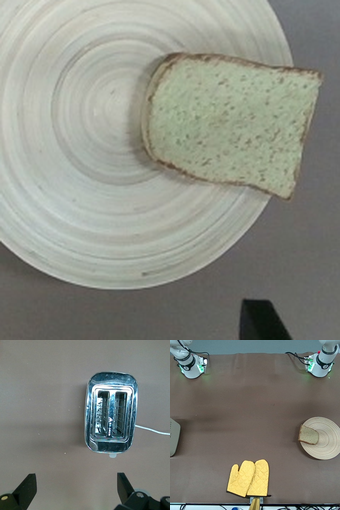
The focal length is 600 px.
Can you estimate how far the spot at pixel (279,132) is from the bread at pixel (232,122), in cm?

4.1

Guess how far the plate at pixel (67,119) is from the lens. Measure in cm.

49.5

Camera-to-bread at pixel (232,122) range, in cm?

51.9

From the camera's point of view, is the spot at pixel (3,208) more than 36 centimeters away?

Yes

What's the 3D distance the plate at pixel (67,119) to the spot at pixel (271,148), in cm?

17.7

